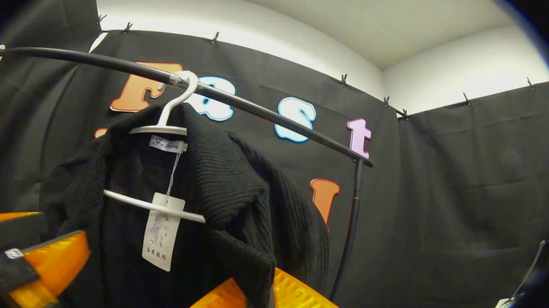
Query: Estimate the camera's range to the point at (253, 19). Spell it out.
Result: One thousand five hundred thirty-six millimetres.
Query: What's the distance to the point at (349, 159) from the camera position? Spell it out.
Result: One thousand eight millimetres.
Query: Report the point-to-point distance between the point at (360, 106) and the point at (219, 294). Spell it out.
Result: One thousand two hundred fifty-seven millimetres.
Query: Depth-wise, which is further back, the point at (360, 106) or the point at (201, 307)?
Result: The point at (360, 106).
